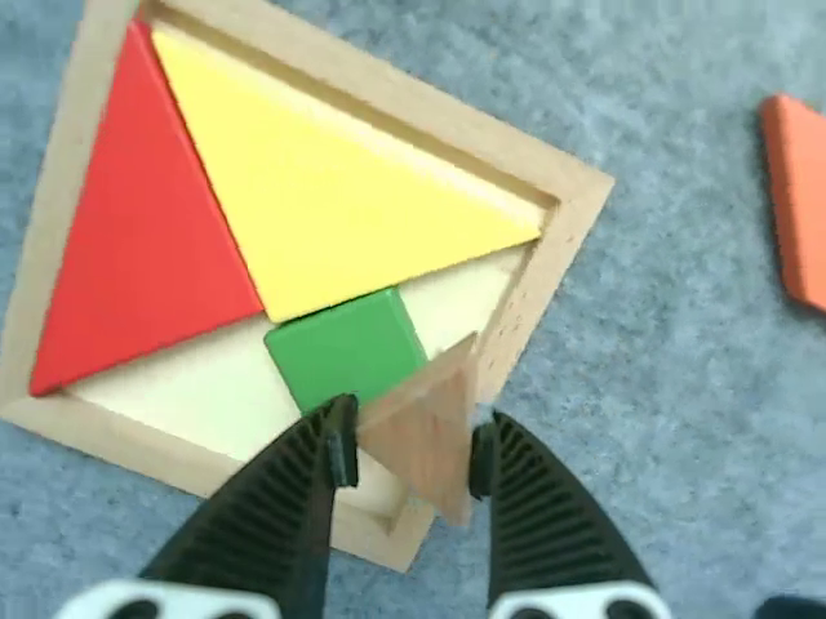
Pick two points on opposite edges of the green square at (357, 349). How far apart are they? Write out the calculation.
True size ≈ 3.5 cm
Edges: (286, 380), (413, 326)
Size in pixels = √((413 - 286)² + (380 - 326)²) = 138 px
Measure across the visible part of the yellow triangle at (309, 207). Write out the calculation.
True size ≈ 4.8 cm
Edges: (263, 302), (353, 118)
Size in pixels = √((353 - 263)² + (302 - 118)²) = 205 px
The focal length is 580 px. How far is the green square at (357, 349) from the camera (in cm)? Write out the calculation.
Distance = focal length × true size / size in pixels = 580 × 3.5 / 138 = 14.7 cm
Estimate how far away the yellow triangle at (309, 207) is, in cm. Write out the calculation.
Distance = focal length × true size / size in pixels = 580 × 4.8 / 205 = 13.6 cm
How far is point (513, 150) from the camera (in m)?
0.131
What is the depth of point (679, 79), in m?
0.134
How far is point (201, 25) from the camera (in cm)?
12.6
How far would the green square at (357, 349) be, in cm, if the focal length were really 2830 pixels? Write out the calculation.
Distance = focal length × true size / size in pixels = 2830 × 3.5 / 138 = 71.8 cm
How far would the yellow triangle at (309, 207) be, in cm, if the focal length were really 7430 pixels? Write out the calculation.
Distance = focal length × true size / size in pixels = 7430 × 4.8 / 205 = 174.0 cm
